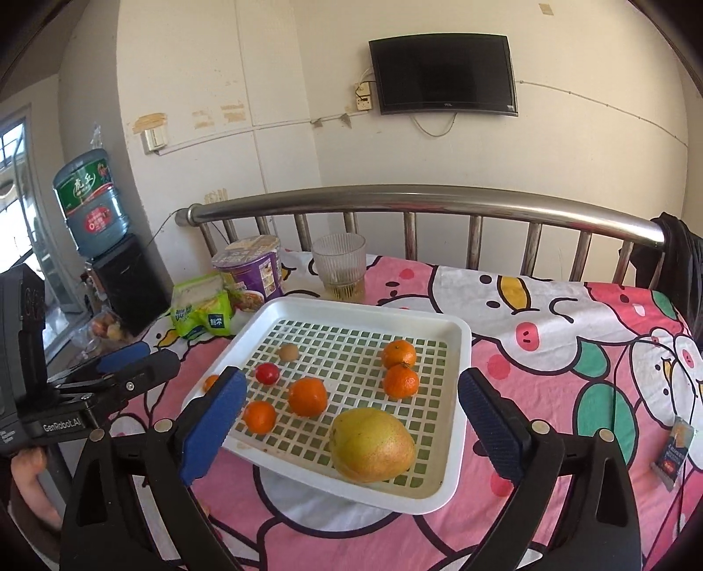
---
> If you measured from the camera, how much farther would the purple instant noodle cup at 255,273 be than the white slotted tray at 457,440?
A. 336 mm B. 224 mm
B. 224 mm
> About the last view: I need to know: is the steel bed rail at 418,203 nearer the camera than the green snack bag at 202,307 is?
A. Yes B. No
B. No
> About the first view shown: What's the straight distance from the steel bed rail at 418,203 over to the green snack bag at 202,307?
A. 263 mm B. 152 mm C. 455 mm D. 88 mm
C. 455 mm
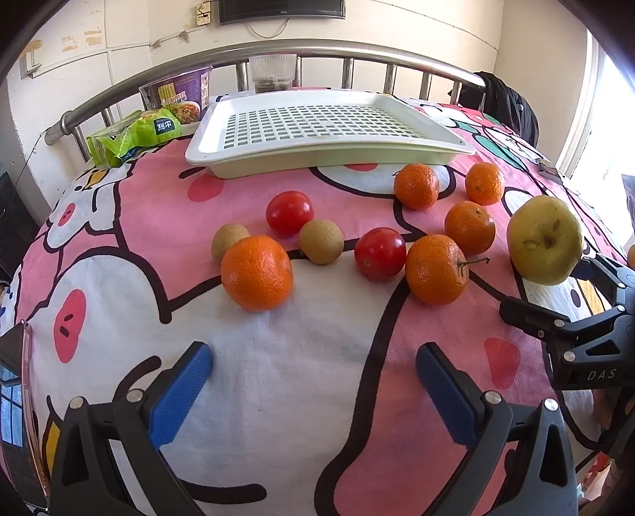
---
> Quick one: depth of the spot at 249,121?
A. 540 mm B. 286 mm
B. 286 mm
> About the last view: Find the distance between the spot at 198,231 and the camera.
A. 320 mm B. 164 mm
B. 164 mm
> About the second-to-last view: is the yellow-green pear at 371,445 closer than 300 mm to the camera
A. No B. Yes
B. Yes
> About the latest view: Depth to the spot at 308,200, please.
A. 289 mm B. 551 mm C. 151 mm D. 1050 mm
C. 151 mm
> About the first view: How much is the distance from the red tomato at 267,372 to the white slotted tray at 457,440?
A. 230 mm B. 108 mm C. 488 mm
A. 230 mm
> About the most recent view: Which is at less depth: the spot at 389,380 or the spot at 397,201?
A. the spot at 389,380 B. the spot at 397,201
A. the spot at 389,380
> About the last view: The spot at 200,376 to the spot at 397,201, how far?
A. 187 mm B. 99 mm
A. 187 mm
